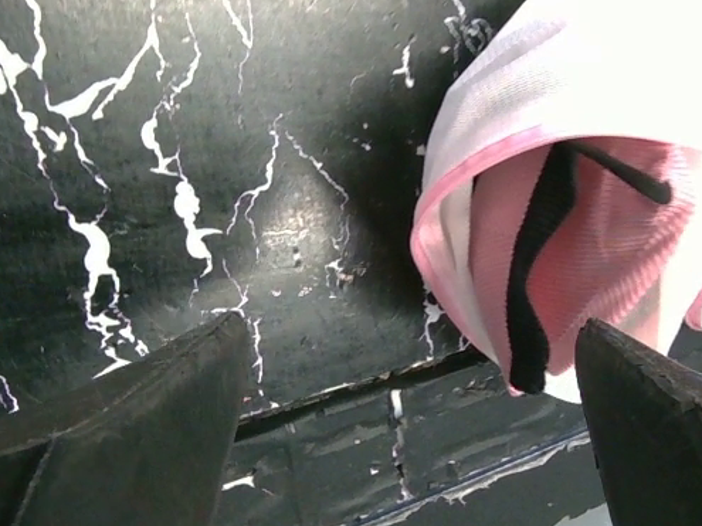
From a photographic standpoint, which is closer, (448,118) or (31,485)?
(31,485)

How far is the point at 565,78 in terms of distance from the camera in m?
0.167

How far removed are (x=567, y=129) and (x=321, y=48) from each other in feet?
0.366

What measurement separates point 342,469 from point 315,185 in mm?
132

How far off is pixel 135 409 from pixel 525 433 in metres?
0.269

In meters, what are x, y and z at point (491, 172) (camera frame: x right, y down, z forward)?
(0.048, -0.031, 0.203)

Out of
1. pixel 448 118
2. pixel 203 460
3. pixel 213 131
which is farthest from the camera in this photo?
pixel 213 131

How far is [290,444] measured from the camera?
0.272 metres

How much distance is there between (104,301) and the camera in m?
0.227

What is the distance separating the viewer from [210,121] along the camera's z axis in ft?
0.740

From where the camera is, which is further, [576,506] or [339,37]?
[576,506]

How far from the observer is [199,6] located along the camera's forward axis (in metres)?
0.215

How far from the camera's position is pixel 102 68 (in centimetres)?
20.9

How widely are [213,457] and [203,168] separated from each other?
0.411 ft

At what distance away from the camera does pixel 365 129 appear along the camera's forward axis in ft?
0.812

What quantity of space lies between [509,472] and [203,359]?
24.7 cm

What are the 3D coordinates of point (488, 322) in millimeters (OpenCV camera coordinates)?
(53, 23, 230)

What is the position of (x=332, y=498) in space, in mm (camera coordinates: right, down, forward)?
(-8, 108, 286)

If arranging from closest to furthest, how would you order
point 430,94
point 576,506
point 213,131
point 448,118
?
point 448,118 < point 213,131 < point 430,94 < point 576,506

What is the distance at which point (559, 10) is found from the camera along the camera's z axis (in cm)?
19.0

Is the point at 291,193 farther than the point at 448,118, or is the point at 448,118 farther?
the point at 291,193

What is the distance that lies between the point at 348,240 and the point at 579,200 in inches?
4.10

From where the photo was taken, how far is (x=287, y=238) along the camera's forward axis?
0.808ft
